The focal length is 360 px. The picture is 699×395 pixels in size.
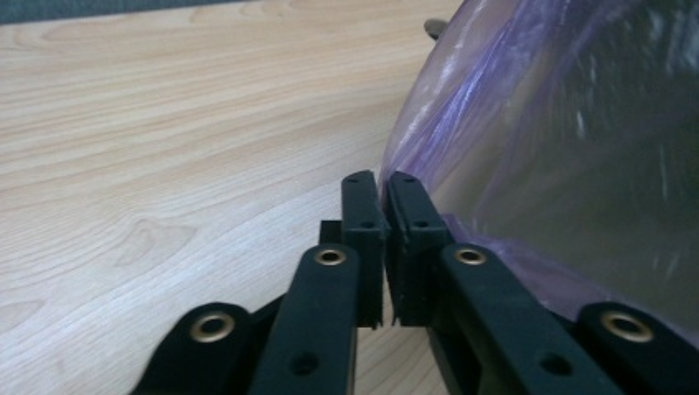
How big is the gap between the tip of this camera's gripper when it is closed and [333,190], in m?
0.108

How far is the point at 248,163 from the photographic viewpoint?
213mm

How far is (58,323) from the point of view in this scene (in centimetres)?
14.6

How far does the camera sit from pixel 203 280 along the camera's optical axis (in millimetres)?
170

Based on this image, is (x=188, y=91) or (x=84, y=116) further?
(x=188, y=91)

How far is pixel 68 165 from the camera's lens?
183 mm

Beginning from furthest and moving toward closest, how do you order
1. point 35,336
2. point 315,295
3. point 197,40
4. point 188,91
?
1. point 197,40
2. point 188,91
3. point 35,336
4. point 315,295

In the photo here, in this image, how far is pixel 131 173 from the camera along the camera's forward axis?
19.0 cm

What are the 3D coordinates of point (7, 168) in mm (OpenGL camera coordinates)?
(-168, 14, -174)

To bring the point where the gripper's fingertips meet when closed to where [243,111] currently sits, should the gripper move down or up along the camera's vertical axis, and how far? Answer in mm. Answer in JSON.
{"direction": "up", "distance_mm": 64}

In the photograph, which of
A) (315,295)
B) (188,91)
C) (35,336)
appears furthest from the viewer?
(188,91)

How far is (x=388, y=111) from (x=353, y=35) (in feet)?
0.319

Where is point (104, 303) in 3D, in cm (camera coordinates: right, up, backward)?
(-10.6, -4.6, -15.4)

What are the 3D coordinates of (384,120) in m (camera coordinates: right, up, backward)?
(0.026, 0.057, -0.266)

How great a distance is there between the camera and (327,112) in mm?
254

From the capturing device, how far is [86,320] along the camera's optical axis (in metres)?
0.149

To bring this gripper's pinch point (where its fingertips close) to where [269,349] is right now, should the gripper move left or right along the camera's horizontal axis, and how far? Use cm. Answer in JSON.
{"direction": "left", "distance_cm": 2.1}

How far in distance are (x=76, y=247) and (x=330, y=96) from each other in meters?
0.180

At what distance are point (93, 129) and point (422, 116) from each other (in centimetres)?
18.4

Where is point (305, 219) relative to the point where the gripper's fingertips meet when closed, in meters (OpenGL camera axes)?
(-0.034, -0.005, -0.089)

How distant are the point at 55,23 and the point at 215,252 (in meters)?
0.197

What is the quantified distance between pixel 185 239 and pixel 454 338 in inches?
5.83

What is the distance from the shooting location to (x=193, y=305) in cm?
16.3

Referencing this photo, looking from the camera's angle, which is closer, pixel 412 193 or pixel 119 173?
pixel 412 193

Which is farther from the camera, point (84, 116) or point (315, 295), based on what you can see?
point (84, 116)

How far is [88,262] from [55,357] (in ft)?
0.131

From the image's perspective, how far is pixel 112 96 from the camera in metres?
0.213
